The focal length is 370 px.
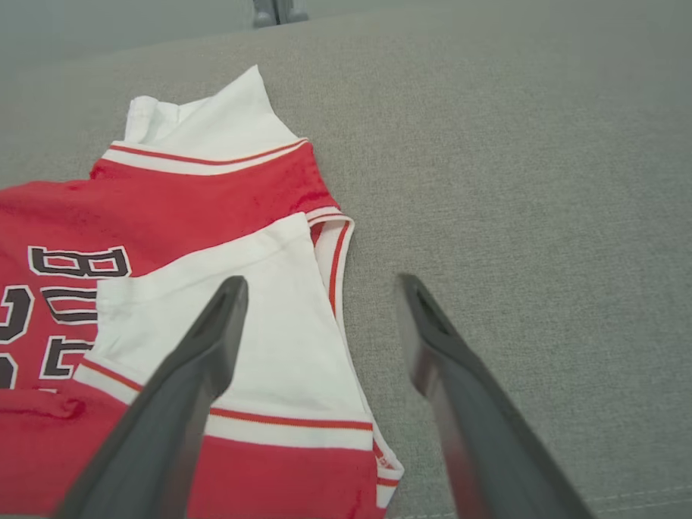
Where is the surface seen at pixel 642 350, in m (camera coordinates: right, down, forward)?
(0.157, 0.048, 0.211)

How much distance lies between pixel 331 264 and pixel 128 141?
7.63 inches

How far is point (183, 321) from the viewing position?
0.211 meters

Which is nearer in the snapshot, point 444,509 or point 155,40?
point 444,509

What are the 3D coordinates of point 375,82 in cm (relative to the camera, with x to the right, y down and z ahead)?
(2.6, -15.6, 32.9)

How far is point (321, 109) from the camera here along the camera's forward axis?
0.309m

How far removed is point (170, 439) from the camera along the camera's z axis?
6.2 centimetres

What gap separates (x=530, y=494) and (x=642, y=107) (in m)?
0.354

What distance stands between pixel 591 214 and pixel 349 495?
221mm

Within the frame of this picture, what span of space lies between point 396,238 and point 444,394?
171mm

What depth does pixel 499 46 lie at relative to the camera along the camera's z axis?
35.5 centimetres

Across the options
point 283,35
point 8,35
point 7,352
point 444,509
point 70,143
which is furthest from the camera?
point 8,35

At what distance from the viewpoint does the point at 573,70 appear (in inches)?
13.08

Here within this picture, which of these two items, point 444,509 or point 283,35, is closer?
point 444,509

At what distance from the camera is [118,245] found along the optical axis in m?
0.239

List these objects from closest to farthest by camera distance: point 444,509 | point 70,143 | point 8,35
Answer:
1. point 444,509
2. point 70,143
3. point 8,35

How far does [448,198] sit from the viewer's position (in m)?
0.258

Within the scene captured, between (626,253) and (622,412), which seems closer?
(622,412)

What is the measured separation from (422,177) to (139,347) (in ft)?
0.696

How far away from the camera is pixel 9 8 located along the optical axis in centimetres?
63.1

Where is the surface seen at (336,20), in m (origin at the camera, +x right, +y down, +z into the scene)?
(-0.010, -0.260, 0.400)

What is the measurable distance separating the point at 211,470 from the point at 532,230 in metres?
0.230

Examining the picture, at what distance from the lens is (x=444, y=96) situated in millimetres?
314
